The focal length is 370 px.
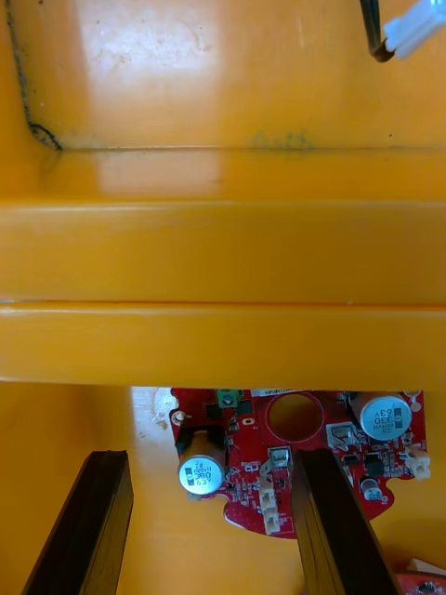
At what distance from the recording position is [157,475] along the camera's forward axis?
0.16 m

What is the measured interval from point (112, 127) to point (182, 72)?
25 millimetres

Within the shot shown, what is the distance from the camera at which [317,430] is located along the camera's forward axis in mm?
135

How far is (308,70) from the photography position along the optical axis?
98 mm

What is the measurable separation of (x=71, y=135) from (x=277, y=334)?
9.0 cm

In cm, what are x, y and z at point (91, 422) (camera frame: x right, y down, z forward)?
(-5.0, 5.5, 15.0)

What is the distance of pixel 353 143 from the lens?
104 mm

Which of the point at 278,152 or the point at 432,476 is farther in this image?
the point at 432,476

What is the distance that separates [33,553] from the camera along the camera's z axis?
0.12 m

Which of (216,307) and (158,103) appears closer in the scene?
(216,307)

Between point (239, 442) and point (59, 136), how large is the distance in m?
0.12

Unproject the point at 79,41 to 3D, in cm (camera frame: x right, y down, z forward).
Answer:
(-3.7, -6.7, 9.8)

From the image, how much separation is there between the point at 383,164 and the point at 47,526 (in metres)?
0.16

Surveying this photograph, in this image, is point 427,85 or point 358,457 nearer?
point 427,85

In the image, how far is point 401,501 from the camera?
15.7cm

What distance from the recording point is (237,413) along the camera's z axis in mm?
135

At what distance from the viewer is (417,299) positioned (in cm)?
5.2

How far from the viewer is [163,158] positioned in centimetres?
10.5

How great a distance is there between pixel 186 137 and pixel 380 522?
0.594ft

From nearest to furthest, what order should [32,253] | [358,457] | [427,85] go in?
[32,253] < [427,85] < [358,457]

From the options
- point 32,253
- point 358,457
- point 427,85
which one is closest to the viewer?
point 32,253

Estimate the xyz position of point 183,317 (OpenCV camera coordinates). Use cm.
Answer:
(-0.5, 0.4, 5.6)

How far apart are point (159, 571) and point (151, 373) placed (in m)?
0.18
